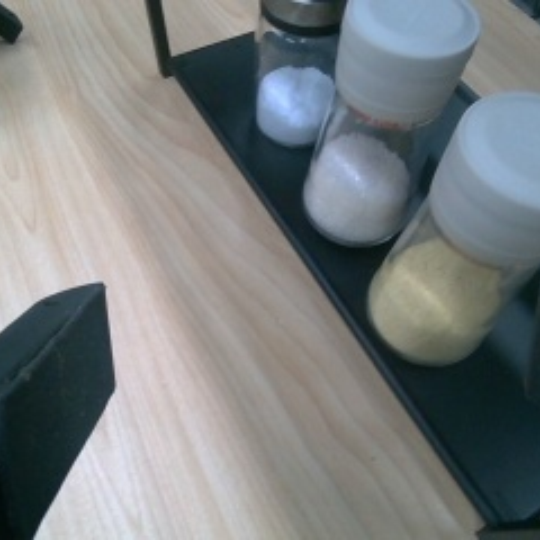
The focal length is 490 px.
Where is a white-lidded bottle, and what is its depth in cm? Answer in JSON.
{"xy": [529, 176], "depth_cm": 16.1}
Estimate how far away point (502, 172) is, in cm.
16.2
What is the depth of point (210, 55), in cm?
38.1
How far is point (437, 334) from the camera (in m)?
0.234
